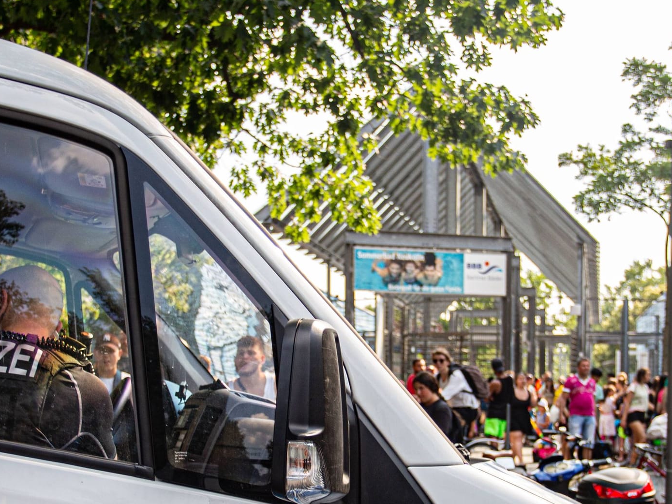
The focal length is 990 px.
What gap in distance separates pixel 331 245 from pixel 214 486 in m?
28.3

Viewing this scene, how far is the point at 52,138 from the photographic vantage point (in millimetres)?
2145

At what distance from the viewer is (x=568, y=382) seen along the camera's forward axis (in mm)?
14228

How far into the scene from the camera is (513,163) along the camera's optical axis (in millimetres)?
10868

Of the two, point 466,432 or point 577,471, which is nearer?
point 577,471

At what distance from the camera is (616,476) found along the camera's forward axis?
27.2 feet

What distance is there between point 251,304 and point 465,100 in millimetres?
8388

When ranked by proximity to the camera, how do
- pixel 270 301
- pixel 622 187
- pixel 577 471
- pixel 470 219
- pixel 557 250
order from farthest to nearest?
pixel 470 219 > pixel 557 250 > pixel 622 187 > pixel 577 471 > pixel 270 301

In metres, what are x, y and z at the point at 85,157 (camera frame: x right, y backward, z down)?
(-0.55, -2.16, -0.21)

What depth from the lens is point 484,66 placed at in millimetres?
9788

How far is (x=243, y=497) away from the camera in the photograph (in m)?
2.01

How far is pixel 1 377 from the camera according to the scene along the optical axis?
6.72 feet

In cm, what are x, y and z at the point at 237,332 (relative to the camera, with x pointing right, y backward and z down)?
(-21, -217, 18)

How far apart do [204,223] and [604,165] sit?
15.5m

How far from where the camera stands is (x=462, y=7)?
28.6 ft

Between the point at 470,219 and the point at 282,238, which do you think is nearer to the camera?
the point at 282,238

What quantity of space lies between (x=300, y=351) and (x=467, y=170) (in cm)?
2610

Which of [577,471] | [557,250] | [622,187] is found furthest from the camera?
[557,250]

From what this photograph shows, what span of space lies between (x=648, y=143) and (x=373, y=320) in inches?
320

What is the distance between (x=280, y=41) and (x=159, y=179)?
6.29 meters

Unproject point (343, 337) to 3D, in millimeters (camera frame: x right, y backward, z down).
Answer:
(17, -2155, 186)

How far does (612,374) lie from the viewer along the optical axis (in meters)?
43.9
